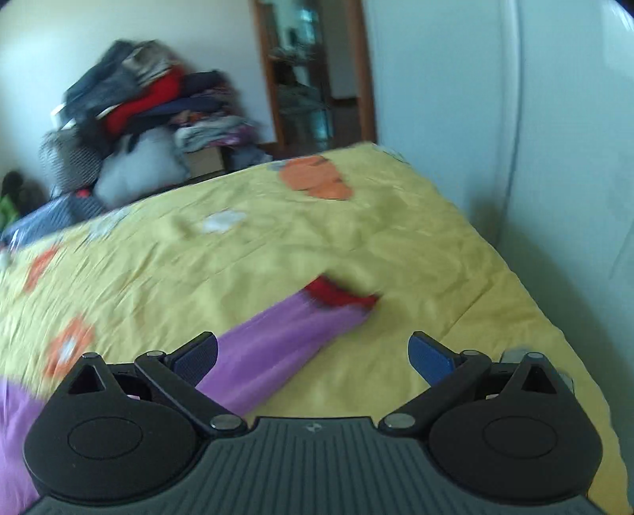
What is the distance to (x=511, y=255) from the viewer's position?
518mm

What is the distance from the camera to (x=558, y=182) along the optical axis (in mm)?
347

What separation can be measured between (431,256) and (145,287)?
314 millimetres

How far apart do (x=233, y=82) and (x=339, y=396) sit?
7.266 ft

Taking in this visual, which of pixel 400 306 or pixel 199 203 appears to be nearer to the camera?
pixel 400 306

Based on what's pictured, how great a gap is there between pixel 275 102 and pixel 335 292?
2178mm

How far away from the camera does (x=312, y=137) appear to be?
2523 millimetres

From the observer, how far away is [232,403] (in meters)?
0.193

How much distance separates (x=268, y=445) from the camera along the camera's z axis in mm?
49

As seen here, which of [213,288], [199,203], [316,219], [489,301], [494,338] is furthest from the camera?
[199,203]

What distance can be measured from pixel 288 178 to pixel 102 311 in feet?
1.082

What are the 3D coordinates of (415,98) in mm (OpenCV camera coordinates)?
(309, -515, 767)

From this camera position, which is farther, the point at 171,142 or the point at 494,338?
the point at 171,142

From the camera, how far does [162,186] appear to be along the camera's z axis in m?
1.605

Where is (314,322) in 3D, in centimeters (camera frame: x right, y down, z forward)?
(0.0, 4.4, 23.1)

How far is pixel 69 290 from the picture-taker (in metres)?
0.338

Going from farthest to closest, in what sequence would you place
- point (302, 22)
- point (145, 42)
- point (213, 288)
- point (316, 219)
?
point (302, 22) → point (145, 42) → point (316, 219) → point (213, 288)

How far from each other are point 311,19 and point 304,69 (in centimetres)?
74.6

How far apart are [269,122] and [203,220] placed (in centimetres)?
196.5

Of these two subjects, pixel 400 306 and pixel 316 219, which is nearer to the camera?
pixel 400 306

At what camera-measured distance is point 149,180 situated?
1535 millimetres

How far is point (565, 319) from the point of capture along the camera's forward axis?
1.244 ft

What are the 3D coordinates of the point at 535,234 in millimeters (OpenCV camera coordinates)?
(408, -59, 432)
